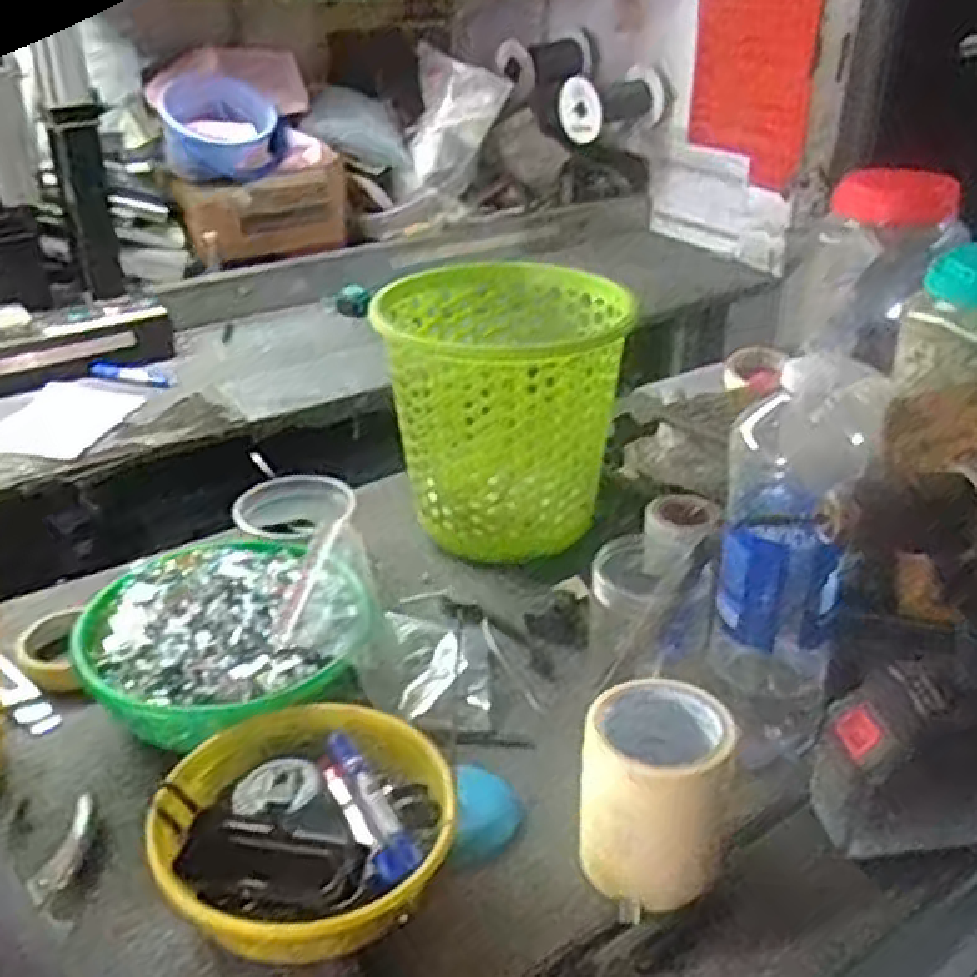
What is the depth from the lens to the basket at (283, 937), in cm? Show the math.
Opposite edges: (144, 829), (456, 829)
True size across the line of sight ≈ 20.7 cm
Apparent size = 456 − 144 = 312 px
Focal length ≈ 1040 px
Depth = focal length × true size ÷ apparent size = 1040 × 20.7 ÷ 312 = 69.0 cm
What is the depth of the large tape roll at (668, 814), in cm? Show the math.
Opposite edges: (662, 678), (636, 921)
True size across the line of sight ≈ 16.3 cm
Apparent size = √((662 − 636)² + (921 − 678)²) = 244 px
Depth = focal length × true size ÷ apparent size = 1040 × 16.3 ÷ 244 = 69.5 cm
